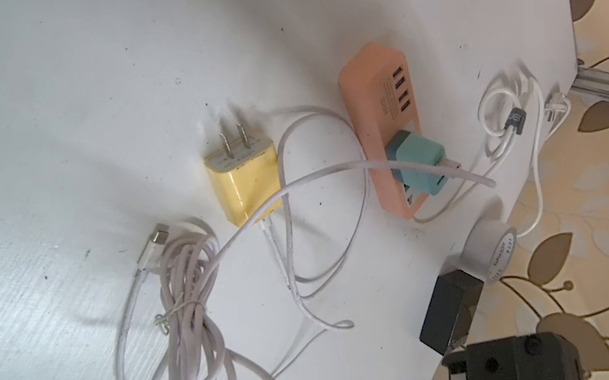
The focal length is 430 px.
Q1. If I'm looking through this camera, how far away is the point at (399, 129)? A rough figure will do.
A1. 36 cm

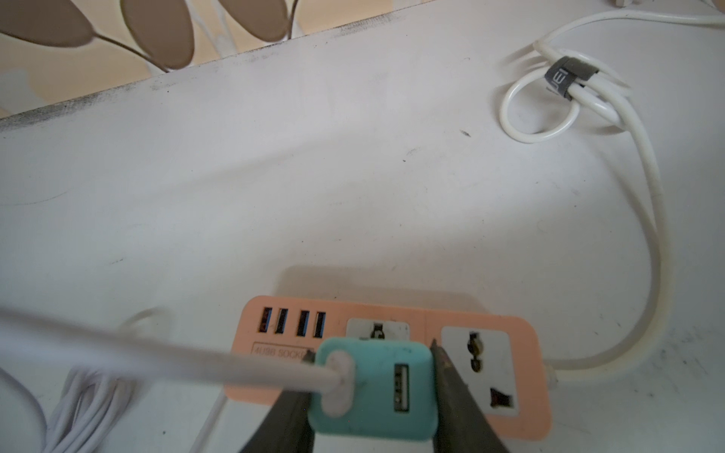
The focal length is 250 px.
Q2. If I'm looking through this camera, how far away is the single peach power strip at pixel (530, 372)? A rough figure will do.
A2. 12 cm

